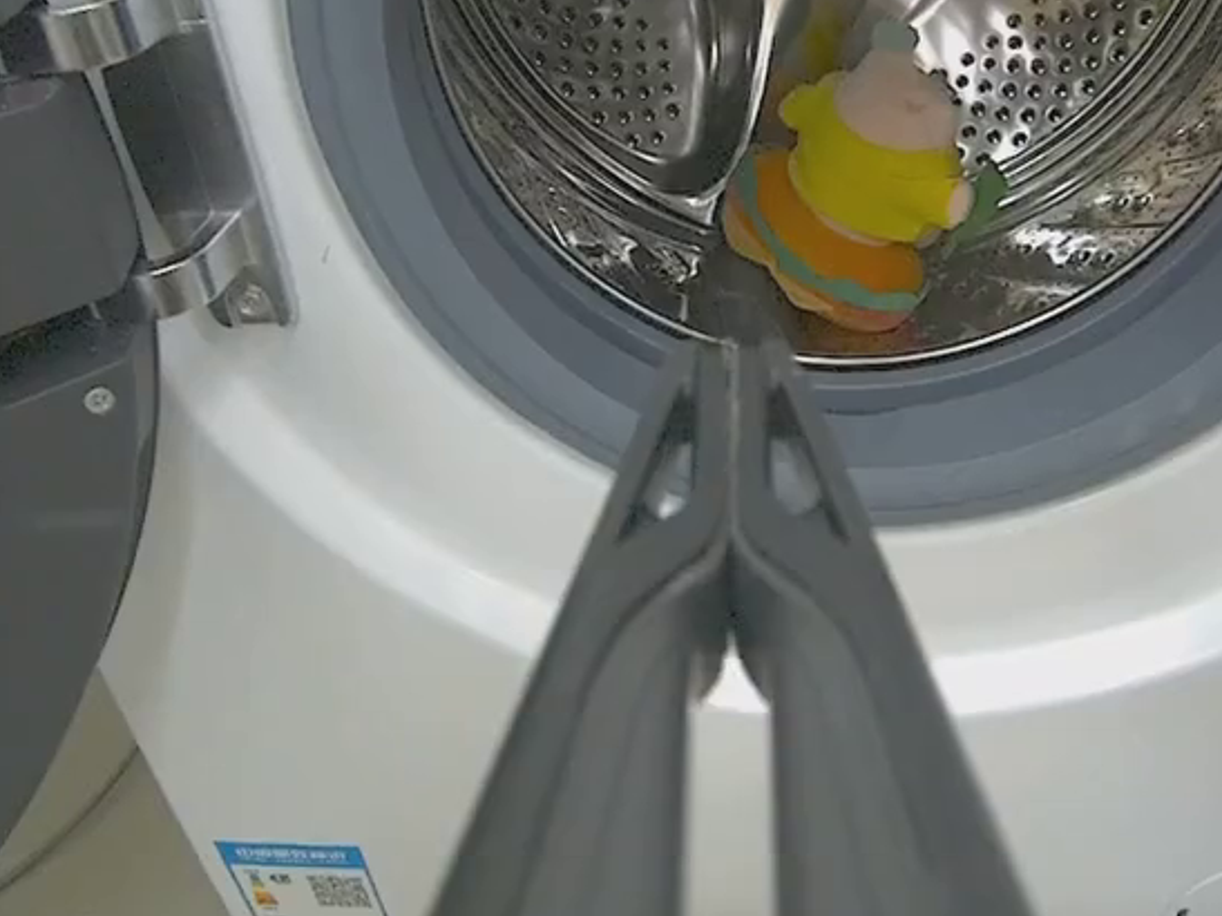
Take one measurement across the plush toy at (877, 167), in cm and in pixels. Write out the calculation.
Actual size ≈ 15.4 cm
Opposite edges: (782, 290), (943, 83)
Size in pixels = √((943 − 782)² + (290 − 83)²) = 262 px
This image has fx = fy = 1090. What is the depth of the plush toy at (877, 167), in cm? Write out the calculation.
Distance from the camera = focal length × actual size / size in pixels = 1090 × 15.4 / 262 = 64.1 cm
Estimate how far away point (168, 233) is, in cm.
33.8
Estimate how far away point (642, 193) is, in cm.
73.7
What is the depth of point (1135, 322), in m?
0.40
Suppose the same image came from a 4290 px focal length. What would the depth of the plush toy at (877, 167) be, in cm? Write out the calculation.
Distance from the camera = focal length × actual size / size in pixels = 4290 × 15.4 / 262 = 252.2 cm
